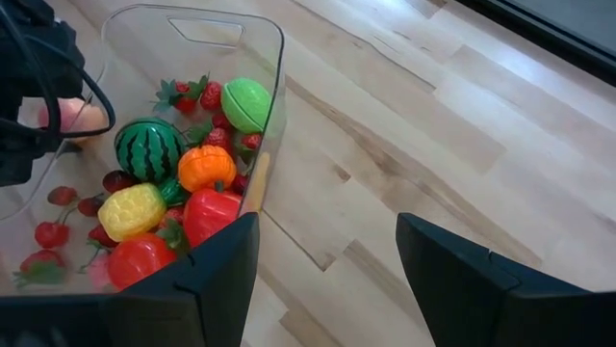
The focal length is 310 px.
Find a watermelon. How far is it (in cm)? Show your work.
Position in the image: (149, 148)
Endpoints: (115, 138), (178, 159)
Apparent size = √((178 - 115)² + (159 - 138)²) = 66 px
Real size ≈ 5.9 cm
Depth = focal length · real size / apparent size = 310 · 5.9 / 66 = 27.7 cm
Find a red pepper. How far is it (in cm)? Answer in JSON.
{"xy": [214, 214], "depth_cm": 25.5}
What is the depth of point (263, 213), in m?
0.31
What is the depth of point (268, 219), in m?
0.31
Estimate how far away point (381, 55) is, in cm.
37.4
